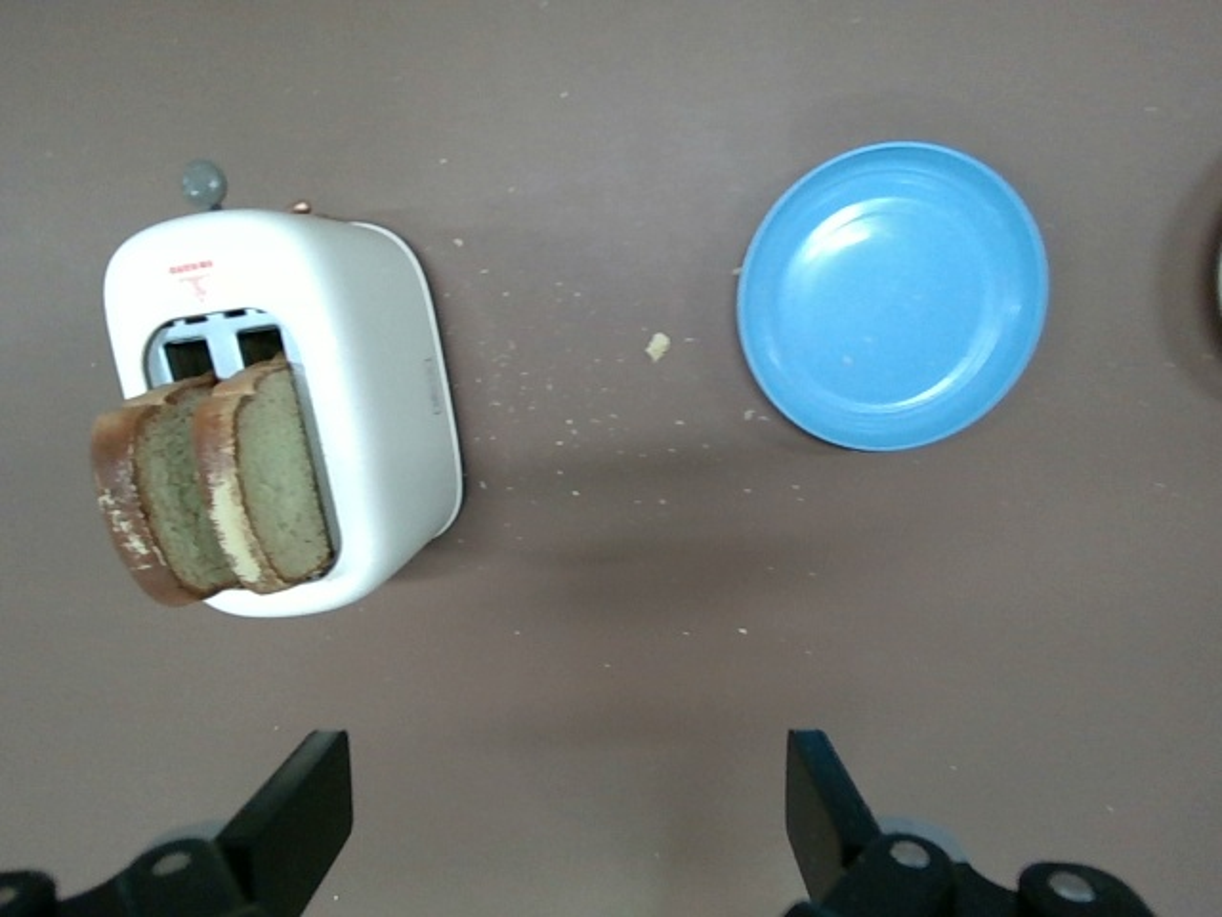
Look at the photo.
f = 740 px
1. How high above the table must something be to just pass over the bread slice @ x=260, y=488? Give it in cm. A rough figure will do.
around 23 cm
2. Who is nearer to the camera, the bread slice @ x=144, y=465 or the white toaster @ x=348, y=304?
the bread slice
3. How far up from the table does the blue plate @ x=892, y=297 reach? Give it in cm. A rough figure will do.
around 2 cm
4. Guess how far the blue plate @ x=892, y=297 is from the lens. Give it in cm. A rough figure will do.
around 50 cm
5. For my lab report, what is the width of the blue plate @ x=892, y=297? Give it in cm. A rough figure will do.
around 20 cm
